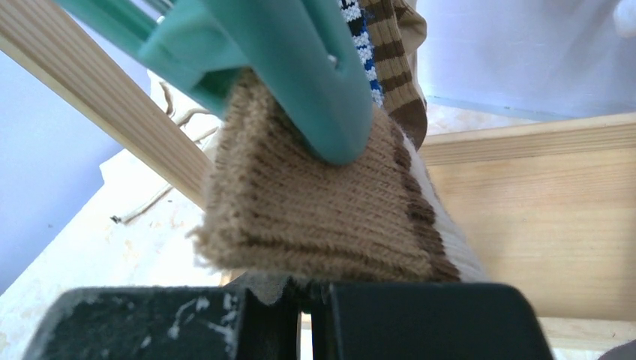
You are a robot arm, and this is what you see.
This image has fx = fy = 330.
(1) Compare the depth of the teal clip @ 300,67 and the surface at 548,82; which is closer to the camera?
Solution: The teal clip @ 300,67.
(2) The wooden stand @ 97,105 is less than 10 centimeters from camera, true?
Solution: No.
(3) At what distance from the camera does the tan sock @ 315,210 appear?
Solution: 6.3 centimeters.
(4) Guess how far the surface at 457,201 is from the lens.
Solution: 41.0 centimeters.
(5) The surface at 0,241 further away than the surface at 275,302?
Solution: Yes.
